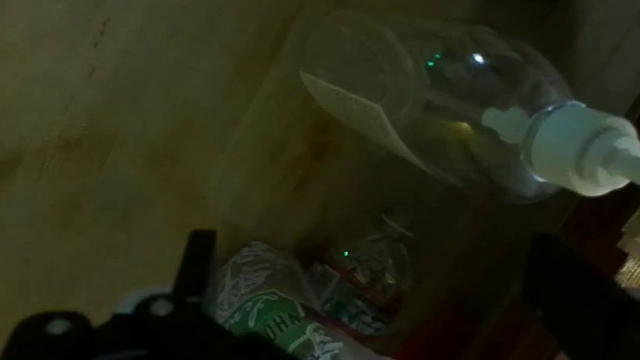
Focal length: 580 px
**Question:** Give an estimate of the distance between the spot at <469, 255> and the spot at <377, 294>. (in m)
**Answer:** 0.127 meters.

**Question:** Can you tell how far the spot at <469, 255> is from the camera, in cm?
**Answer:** 52.0 centimeters.

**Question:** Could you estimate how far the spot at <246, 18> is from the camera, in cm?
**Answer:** 38.0 centimeters.

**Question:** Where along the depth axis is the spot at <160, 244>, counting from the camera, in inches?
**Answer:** 16.0 inches.

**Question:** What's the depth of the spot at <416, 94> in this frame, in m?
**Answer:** 0.266 meters.

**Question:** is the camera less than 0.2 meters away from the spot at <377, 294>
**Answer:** Nope.

